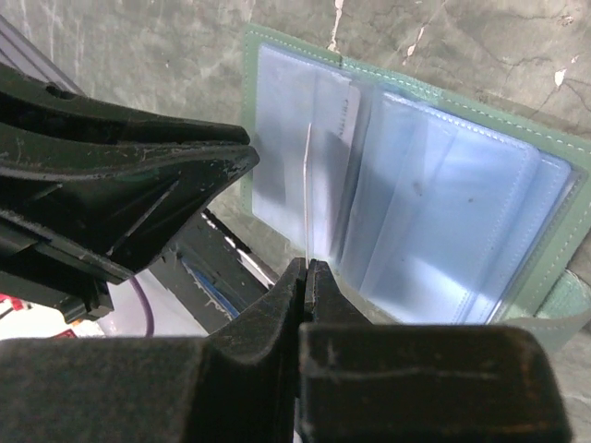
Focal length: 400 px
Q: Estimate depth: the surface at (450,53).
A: Roughly 12.9 cm.
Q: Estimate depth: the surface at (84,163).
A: Roughly 14.2 cm.
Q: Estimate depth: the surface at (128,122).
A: Roughly 16.6 cm.
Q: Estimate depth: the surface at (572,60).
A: Roughly 10.5 cm.
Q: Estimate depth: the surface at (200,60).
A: Roughly 23.0 cm.
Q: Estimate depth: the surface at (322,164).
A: Roughly 18.1 cm.
